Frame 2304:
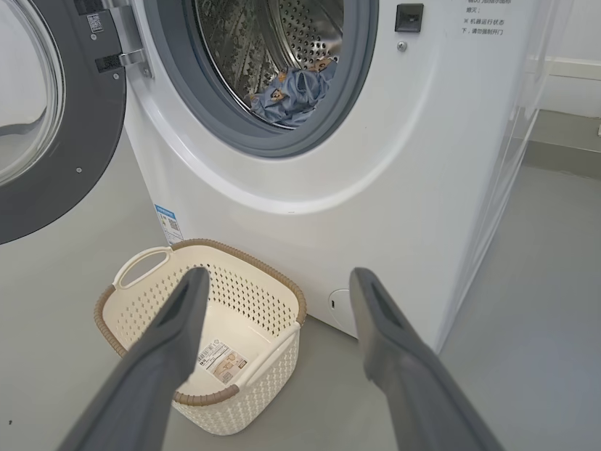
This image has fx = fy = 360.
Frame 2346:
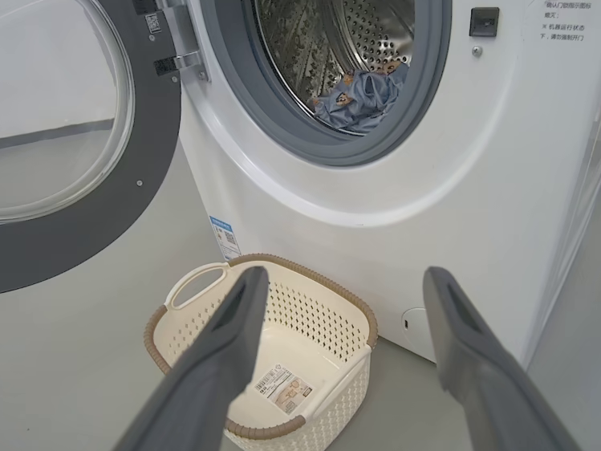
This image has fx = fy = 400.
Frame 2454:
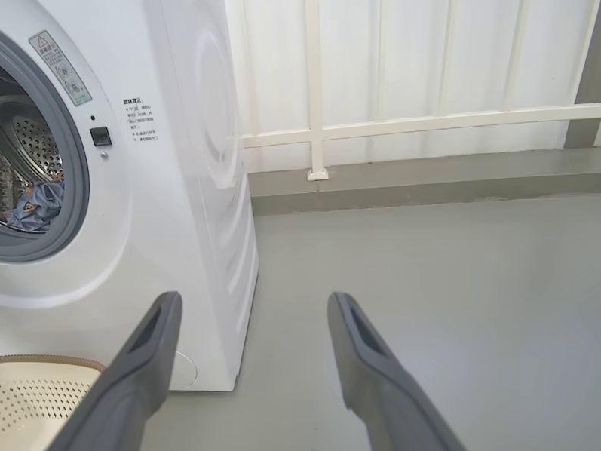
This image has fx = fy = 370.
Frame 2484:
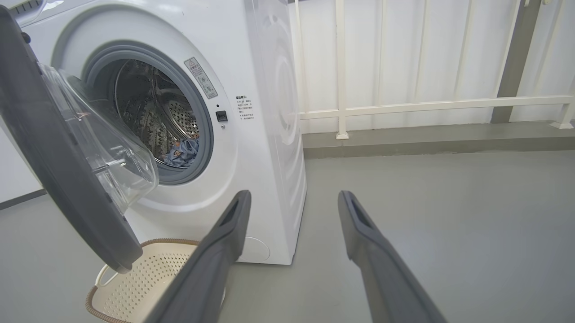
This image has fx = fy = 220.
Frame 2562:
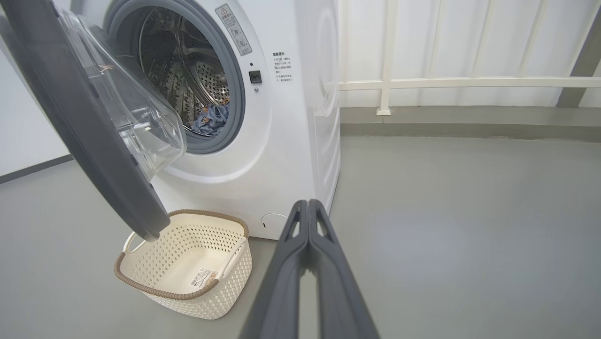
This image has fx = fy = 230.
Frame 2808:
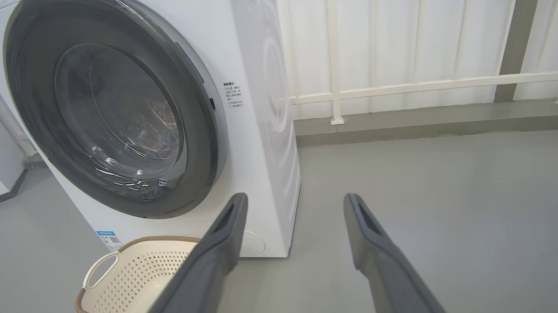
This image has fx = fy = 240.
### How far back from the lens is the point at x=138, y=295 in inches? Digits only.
25.2

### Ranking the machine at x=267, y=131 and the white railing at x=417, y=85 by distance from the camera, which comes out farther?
white railing

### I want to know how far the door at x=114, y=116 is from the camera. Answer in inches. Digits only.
22.7

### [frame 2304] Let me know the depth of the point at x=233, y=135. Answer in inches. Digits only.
19.4

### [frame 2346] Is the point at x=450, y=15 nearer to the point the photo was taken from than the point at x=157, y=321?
yep

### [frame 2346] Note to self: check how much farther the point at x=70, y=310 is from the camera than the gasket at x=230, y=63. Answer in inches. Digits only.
11.7

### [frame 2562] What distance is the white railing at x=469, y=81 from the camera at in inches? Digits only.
40.3

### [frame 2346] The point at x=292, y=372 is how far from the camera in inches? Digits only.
23.2

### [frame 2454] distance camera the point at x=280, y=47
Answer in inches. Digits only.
44.8

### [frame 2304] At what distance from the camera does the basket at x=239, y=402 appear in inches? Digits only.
15.3

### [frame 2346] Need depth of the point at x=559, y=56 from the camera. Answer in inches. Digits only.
9.9

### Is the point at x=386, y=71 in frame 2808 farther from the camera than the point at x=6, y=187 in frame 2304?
yep

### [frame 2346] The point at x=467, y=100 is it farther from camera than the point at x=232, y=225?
nope

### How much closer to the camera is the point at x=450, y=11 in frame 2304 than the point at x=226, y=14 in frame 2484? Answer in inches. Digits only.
3.4

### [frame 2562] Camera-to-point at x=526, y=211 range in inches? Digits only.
25.1

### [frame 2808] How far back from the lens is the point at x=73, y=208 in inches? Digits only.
43.1

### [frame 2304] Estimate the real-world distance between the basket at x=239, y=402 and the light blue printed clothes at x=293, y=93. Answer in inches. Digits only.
15.6

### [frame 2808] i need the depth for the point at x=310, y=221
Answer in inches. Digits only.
30.9

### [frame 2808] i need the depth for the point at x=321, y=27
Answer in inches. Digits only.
44.3

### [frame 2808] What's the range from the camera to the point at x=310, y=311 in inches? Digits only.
20.7

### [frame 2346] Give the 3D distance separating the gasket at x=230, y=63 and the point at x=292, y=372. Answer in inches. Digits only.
17.0

